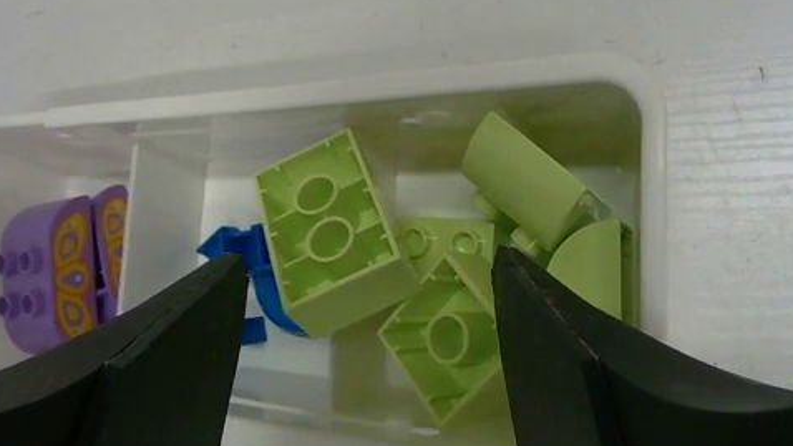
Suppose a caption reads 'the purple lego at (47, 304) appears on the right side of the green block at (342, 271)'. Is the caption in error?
Yes.
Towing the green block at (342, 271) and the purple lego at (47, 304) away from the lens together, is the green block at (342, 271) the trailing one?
Yes.
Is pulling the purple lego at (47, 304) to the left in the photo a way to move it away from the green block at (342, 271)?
Yes.
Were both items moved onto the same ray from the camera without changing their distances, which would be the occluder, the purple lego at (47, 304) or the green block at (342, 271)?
The green block.
